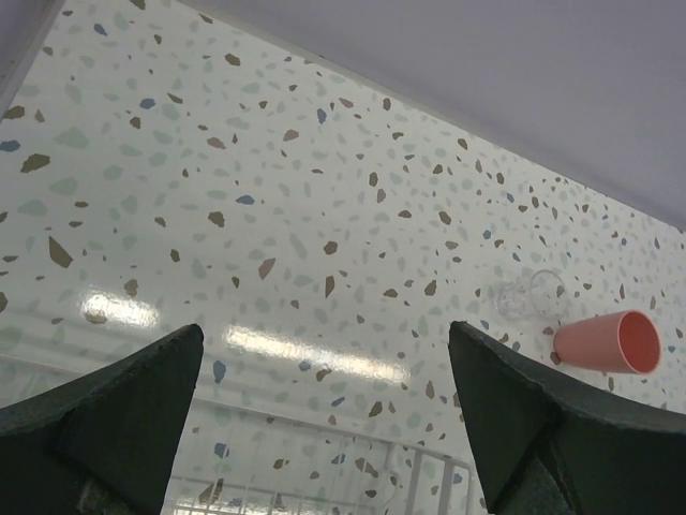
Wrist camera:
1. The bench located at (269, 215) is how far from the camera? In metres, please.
0.469 m
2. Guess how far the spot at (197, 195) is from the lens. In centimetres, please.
44.3 cm
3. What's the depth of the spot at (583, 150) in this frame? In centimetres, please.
64.8 cm
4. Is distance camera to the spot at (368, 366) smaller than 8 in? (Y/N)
N
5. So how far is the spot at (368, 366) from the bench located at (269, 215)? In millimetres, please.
203 mm
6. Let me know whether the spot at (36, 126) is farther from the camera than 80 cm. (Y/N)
N
